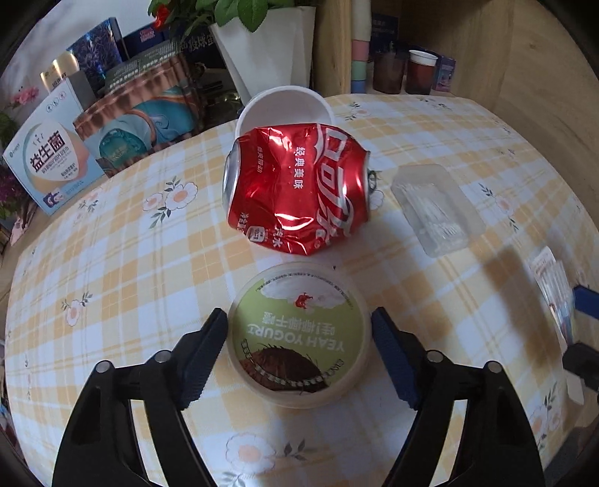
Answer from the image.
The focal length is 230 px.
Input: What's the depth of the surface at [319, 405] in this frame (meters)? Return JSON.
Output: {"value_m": 0.098}
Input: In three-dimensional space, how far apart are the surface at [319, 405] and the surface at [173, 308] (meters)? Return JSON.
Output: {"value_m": 0.119}
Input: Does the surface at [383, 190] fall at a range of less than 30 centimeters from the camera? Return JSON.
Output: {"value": true}
